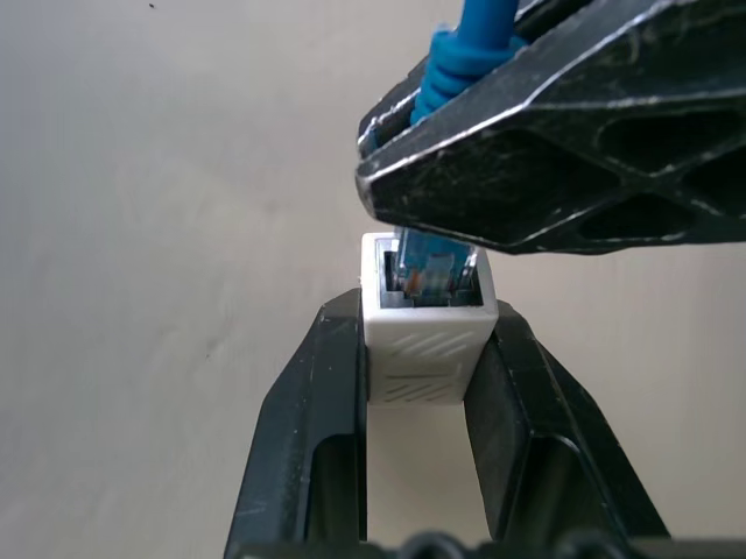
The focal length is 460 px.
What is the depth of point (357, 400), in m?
0.063
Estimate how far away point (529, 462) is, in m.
0.061
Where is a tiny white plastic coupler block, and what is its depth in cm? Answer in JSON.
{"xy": [423, 348], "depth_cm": 7.5}
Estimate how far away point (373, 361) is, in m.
0.079
